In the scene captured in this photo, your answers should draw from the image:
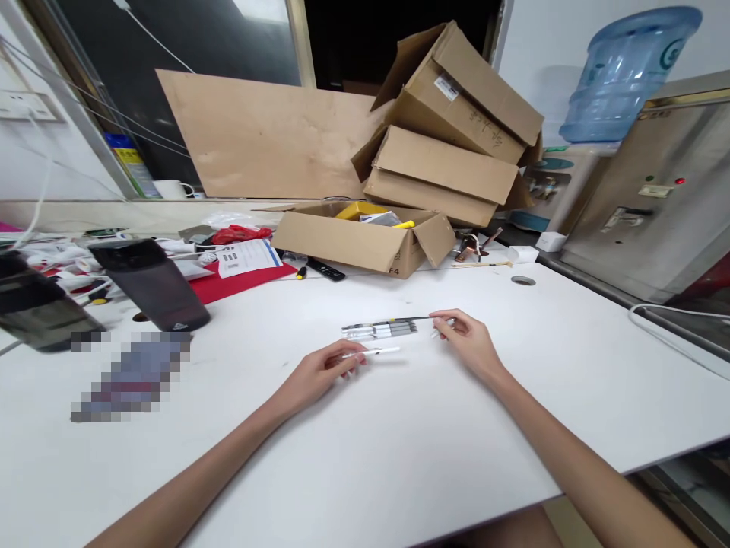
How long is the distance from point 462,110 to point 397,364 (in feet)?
2.91

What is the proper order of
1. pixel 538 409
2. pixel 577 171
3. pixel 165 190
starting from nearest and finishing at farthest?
pixel 538 409 → pixel 577 171 → pixel 165 190

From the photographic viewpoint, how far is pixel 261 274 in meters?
0.72

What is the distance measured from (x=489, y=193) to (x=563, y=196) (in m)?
0.34

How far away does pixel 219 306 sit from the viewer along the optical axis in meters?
0.60

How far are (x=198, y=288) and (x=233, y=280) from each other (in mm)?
77

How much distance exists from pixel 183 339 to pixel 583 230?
1.06 meters

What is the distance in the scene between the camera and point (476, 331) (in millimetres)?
334

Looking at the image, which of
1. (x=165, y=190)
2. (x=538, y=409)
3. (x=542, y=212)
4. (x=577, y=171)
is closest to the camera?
(x=538, y=409)

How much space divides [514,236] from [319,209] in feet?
2.58

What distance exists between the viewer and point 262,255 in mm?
796

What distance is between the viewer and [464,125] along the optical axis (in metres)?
0.65

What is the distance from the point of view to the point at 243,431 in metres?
0.29

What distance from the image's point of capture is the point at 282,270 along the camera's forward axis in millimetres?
733

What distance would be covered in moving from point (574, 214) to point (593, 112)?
1.534 feet

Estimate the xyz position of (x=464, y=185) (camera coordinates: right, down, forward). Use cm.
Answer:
(32.1, -38.0, 71.7)

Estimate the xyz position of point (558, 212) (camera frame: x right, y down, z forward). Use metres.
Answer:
(0.745, -0.317, 0.791)

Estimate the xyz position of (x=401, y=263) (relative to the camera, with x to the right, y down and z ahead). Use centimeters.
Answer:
(10.2, -3.6, 63.9)

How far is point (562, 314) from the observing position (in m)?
0.47

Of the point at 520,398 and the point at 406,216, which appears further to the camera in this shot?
the point at 406,216

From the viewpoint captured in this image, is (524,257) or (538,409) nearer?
(538,409)

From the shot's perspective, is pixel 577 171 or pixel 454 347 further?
pixel 577 171

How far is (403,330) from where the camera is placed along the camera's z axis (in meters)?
0.47
